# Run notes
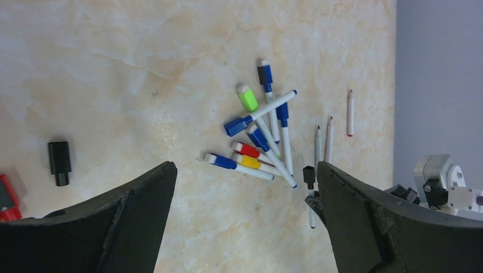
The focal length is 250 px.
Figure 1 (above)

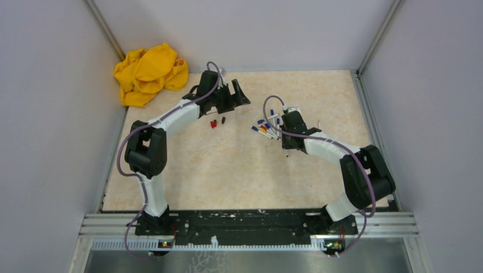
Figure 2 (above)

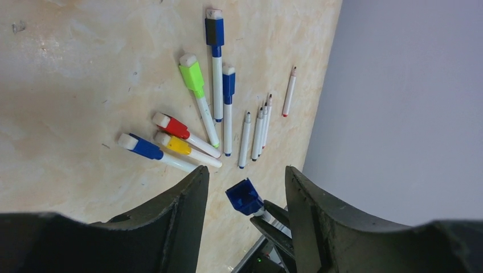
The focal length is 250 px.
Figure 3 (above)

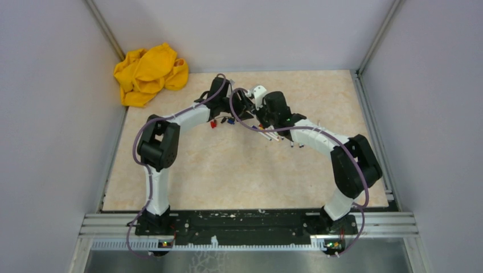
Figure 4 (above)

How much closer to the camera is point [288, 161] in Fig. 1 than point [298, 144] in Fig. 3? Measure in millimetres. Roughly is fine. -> 241 mm.
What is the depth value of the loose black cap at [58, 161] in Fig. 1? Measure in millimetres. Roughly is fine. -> About 182 mm.
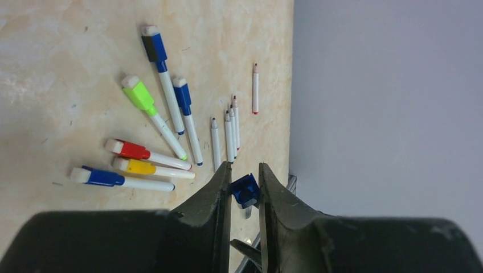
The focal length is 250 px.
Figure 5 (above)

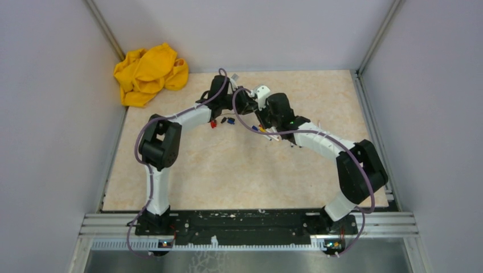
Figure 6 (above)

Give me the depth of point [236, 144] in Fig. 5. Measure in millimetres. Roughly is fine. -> About 388 mm.
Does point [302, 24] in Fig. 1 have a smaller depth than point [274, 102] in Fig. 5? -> Yes.
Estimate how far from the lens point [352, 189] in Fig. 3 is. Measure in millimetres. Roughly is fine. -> About 709 mm.
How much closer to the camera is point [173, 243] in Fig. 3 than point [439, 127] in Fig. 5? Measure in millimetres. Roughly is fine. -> 486 mm.
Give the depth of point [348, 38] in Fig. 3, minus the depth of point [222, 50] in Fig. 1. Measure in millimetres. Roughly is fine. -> 318 mm.
